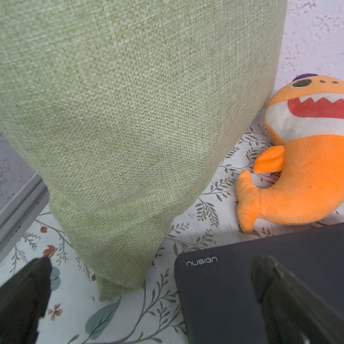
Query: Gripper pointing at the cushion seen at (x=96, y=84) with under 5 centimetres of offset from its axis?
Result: No.
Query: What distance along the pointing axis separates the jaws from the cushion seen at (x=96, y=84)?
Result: 4.6 centimetres.
